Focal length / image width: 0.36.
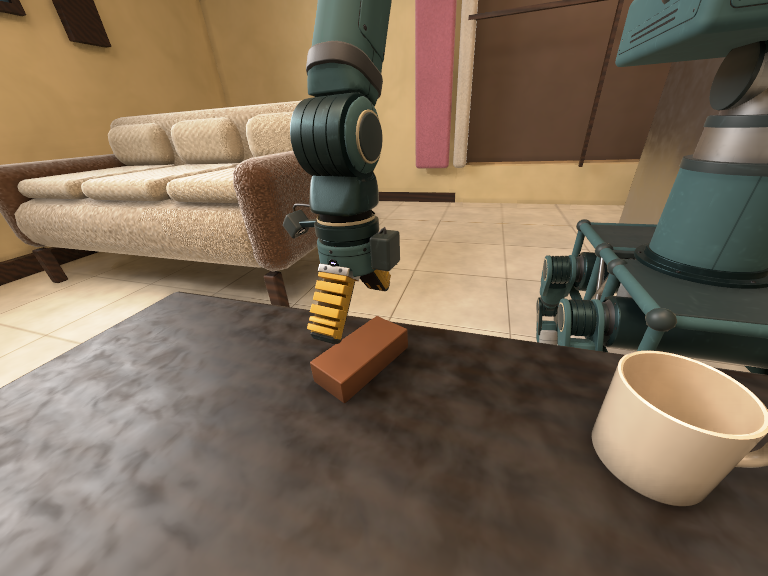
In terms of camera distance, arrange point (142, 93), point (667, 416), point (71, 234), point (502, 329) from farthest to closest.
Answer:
1. point (142, 93)
2. point (71, 234)
3. point (502, 329)
4. point (667, 416)

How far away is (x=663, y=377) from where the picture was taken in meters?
0.284

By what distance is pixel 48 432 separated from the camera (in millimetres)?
348

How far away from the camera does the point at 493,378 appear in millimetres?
384

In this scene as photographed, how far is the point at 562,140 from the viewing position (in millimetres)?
2796

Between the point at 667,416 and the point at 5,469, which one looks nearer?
the point at 667,416

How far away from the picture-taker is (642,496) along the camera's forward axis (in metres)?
0.259

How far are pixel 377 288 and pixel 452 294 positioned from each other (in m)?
1.128

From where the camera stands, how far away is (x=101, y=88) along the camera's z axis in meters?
2.306

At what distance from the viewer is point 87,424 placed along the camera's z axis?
0.355m

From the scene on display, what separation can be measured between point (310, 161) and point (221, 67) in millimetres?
4069

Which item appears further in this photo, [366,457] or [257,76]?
[257,76]

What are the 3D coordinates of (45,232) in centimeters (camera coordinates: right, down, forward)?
(-181.0, -29.7, 159.5)

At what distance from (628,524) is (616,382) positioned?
0.111 meters

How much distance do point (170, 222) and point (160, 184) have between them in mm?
221

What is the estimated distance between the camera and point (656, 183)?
1.572 metres

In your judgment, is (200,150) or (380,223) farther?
(380,223)

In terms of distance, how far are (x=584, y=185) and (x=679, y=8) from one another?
281.6 cm

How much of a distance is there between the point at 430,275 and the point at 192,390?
1.405m

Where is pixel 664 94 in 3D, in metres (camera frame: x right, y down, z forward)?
(1.494, -1.030, 1.588)

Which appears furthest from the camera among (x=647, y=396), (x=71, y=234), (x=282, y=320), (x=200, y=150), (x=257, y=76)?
(x=257, y=76)

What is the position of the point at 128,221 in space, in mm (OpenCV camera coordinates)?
(-1176, -306, 1372)

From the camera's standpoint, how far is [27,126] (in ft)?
6.429
